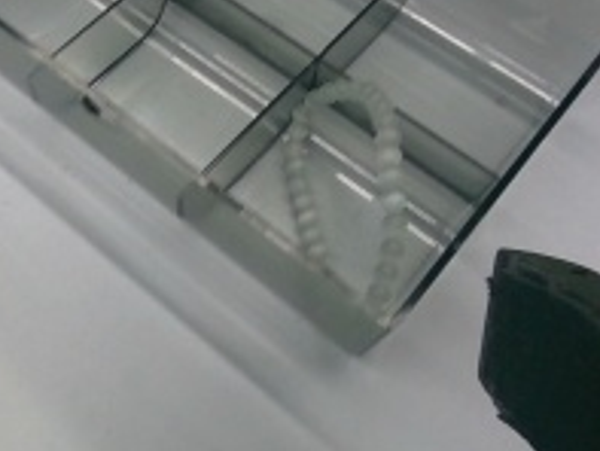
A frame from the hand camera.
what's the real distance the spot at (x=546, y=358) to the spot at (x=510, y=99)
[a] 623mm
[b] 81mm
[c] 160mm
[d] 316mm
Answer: [c]
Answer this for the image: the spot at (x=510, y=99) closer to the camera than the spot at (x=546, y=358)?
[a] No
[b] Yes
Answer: [a]
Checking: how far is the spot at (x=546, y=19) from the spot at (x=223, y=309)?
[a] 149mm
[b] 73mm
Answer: [a]
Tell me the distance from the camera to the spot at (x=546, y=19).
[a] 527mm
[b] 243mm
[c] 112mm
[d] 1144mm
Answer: [b]
